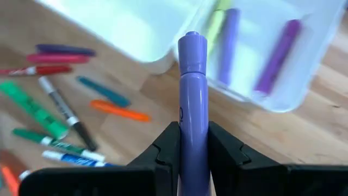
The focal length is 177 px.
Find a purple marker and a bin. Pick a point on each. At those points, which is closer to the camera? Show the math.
Purple marker: pixel (191, 103), depth ≈ 9.4 cm
Bin: pixel (283, 65), depth ≈ 24.3 cm
Depths: 9.4 < 24.3
Closer: purple marker
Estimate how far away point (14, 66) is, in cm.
27.2
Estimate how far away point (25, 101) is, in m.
0.25
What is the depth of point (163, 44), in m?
0.27
